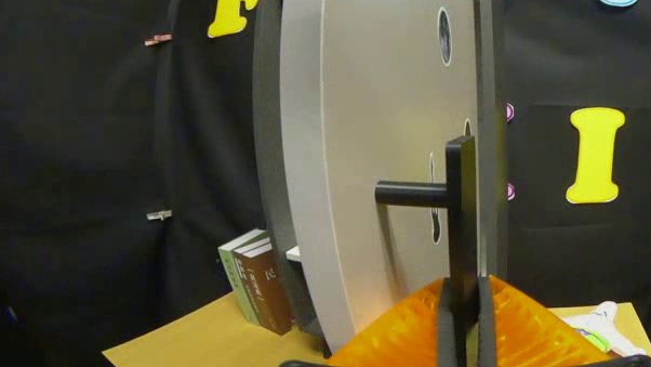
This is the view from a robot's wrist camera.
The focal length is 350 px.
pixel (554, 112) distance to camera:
79.1 centimetres
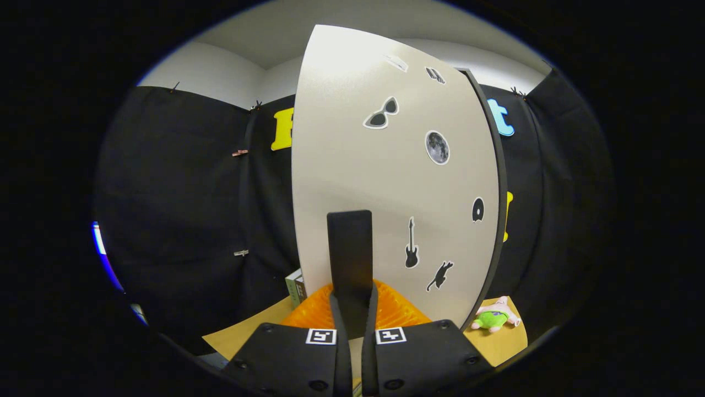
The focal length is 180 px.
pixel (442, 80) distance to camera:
12.6 centimetres
